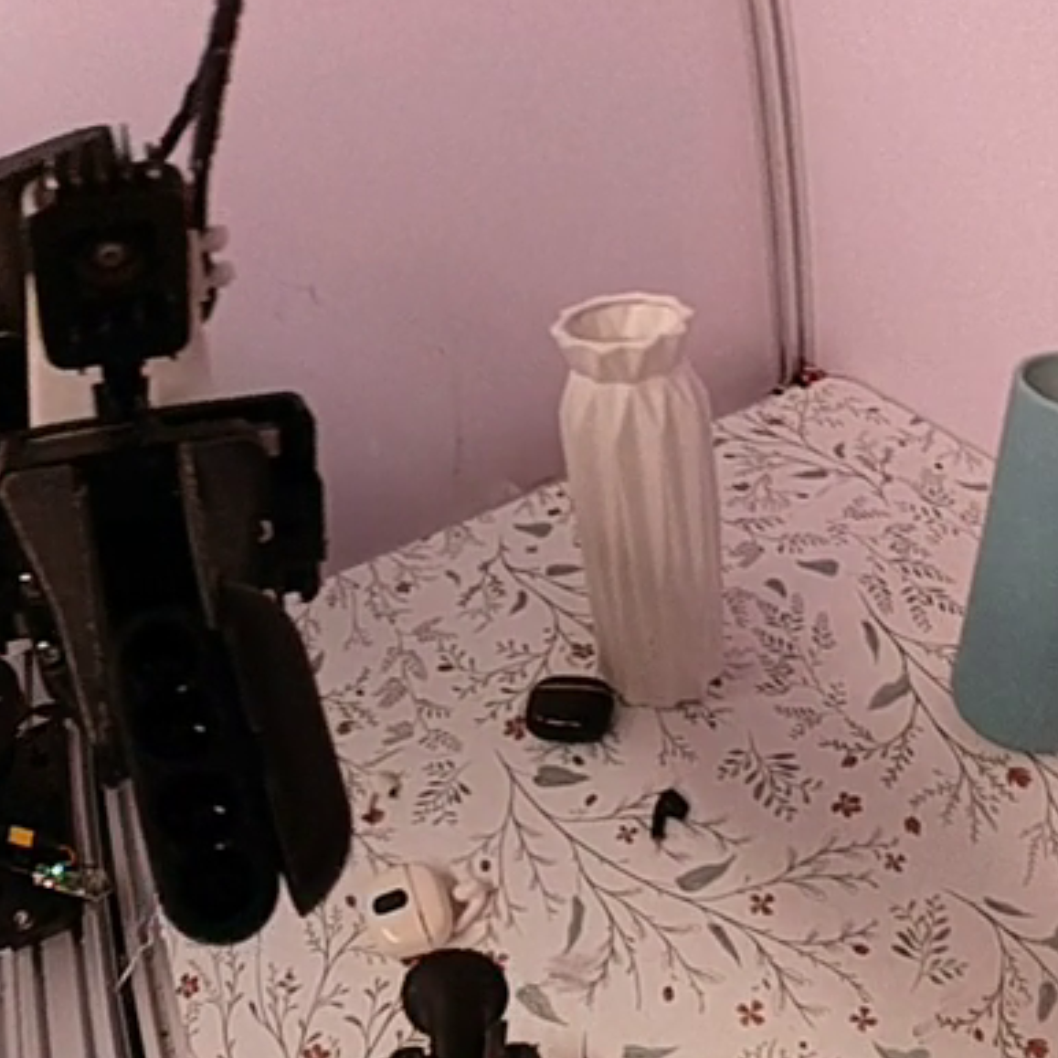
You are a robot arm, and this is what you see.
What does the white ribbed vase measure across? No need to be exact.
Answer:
approximately 3 inches
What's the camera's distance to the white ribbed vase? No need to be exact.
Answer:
approximately 17 inches
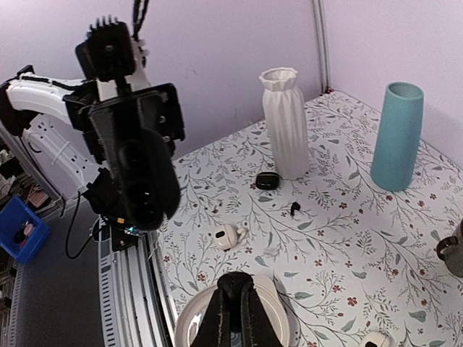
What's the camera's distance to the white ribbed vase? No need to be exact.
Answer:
approximately 16 inches
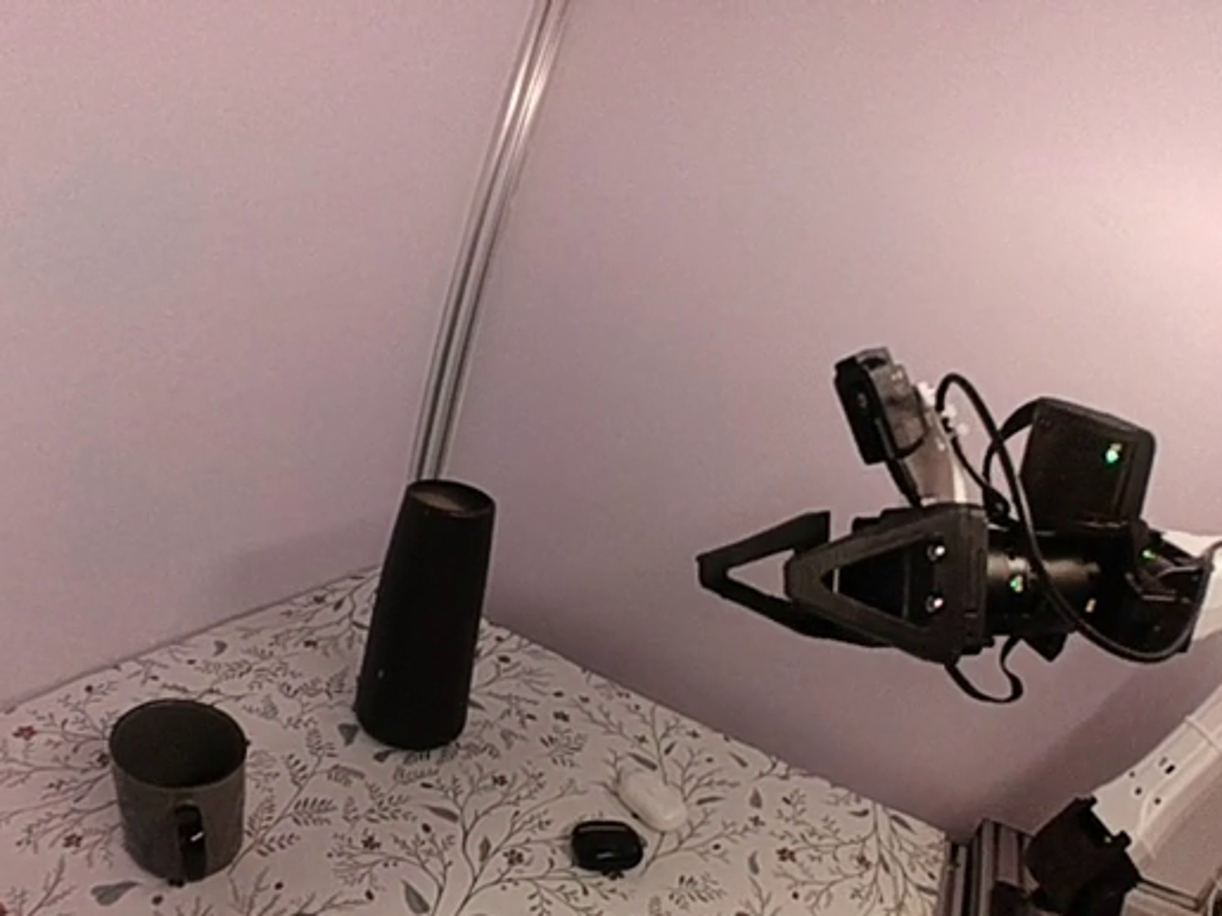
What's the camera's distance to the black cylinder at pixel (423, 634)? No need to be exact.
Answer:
approximately 24 inches
